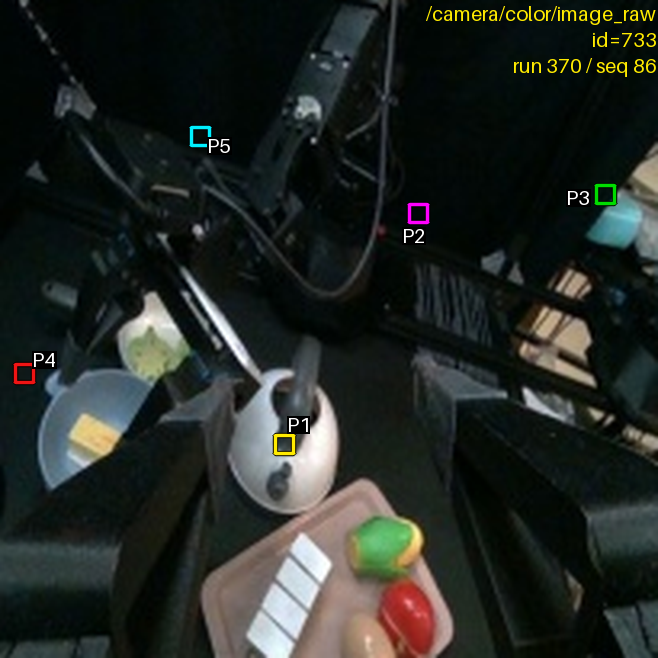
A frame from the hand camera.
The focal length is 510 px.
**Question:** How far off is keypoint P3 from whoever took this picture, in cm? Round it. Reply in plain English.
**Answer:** 77cm from the camera.

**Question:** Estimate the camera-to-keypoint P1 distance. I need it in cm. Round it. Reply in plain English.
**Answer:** Around 48cm.

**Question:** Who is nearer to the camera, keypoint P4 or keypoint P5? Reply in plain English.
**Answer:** It's keypoint P4.

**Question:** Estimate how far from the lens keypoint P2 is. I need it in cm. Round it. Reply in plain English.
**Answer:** Looks like 84cm.

